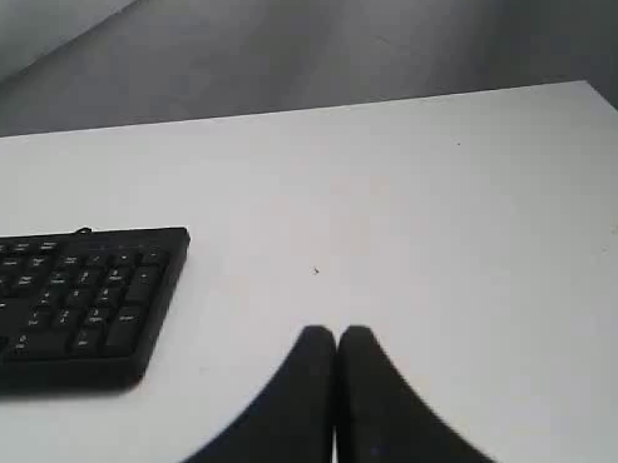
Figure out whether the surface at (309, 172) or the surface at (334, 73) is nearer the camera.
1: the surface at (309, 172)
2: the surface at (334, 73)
1: the surface at (309, 172)
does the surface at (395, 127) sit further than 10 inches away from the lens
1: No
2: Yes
2: Yes
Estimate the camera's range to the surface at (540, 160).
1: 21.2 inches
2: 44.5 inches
1: 21.2 inches
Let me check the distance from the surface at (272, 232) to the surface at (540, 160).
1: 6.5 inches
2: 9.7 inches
2: 9.7 inches
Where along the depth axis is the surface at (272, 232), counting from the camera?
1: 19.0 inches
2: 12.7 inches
1: 19.0 inches
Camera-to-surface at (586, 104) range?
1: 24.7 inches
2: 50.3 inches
1: 24.7 inches
